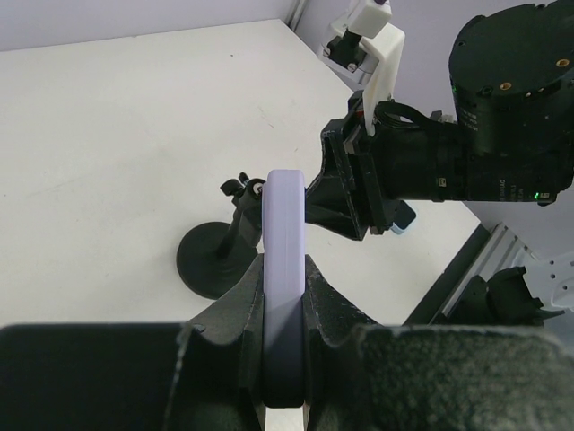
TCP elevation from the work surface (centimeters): 31.2
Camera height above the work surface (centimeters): 43.7
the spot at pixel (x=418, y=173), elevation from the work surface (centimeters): 29.8
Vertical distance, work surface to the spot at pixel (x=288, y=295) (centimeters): 34.5
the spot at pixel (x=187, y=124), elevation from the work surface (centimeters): 0.0
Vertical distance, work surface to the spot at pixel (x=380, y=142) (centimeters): 29.5
